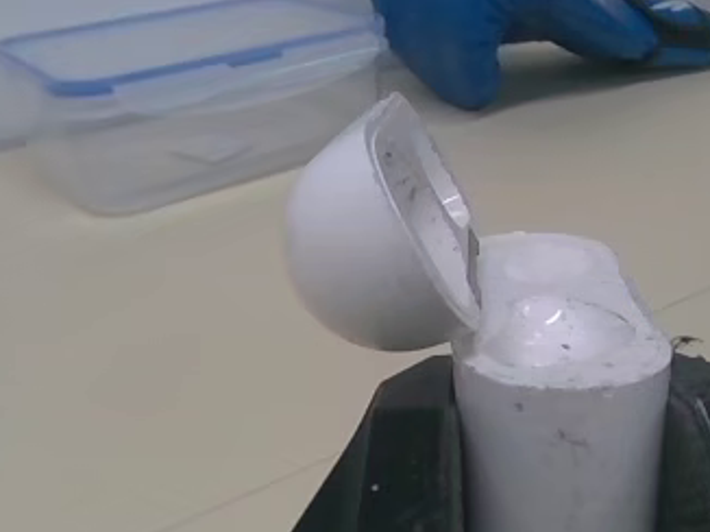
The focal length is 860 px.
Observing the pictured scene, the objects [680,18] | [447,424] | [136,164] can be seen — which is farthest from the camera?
[680,18]

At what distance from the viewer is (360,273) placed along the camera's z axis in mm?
74

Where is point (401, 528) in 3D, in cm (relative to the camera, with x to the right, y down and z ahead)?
(0.3, 2.0, 6.3)

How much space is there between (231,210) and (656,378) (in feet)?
1.380

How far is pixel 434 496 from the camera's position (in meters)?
0.066

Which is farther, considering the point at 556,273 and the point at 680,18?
the point at 680,18

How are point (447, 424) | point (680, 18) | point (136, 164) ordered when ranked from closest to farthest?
1. point (447, 424)
2. point (136, 164)
3. point (680, 18)

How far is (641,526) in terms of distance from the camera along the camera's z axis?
0.075 meters

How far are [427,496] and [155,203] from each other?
0.446m

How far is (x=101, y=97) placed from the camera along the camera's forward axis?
1.525 ft

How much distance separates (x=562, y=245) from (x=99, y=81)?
41.7 centimetres

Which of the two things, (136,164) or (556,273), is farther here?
(136,164)

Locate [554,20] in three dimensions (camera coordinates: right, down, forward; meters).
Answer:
(0.141, -0.175, 0.592)

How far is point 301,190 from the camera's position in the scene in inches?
3.04

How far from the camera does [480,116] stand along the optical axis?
591 mm

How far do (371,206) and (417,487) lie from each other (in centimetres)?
2.4

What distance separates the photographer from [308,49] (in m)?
0.527

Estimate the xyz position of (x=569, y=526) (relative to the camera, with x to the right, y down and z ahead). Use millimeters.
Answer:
(19, 24, 74)

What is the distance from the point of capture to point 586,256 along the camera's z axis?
97 millimetres

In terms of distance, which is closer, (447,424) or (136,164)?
(447,424)

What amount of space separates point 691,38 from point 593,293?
635 millimetres

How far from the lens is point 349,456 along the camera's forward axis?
0.074m

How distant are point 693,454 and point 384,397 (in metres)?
0.029
